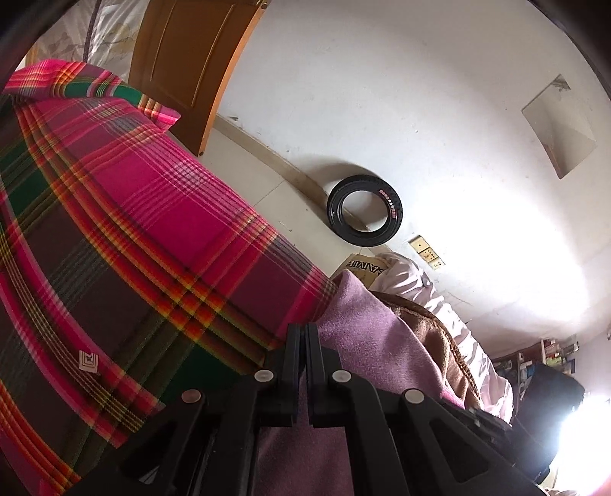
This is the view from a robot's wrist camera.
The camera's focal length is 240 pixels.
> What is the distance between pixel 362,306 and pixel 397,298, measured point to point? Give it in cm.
39.4 centimeters
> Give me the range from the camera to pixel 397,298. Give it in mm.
514 millimeters
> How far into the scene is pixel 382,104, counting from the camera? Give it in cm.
80.8 centimeters
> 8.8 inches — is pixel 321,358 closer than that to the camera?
yes
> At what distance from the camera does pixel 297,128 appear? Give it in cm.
105.4 centimeters
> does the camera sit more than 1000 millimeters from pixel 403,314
no
